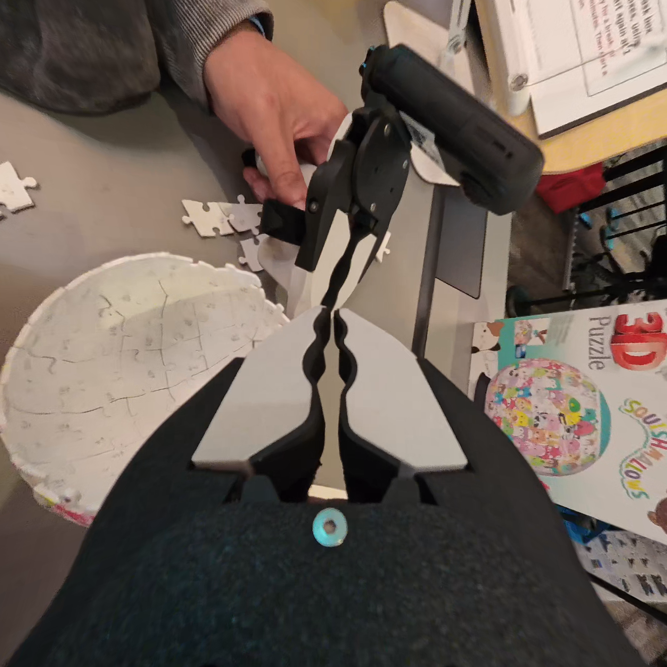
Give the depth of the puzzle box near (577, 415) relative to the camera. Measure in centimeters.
26.8
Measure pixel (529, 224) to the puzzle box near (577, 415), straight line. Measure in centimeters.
213.1
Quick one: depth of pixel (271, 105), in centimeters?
16.4
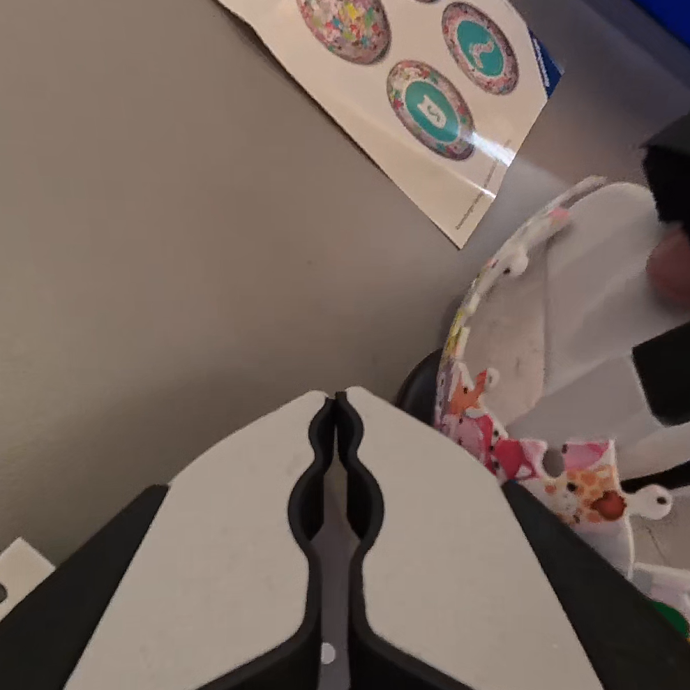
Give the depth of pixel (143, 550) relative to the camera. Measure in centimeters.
7.8
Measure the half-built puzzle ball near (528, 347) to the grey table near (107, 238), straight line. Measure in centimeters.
11.3
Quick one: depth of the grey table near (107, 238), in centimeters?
15.8
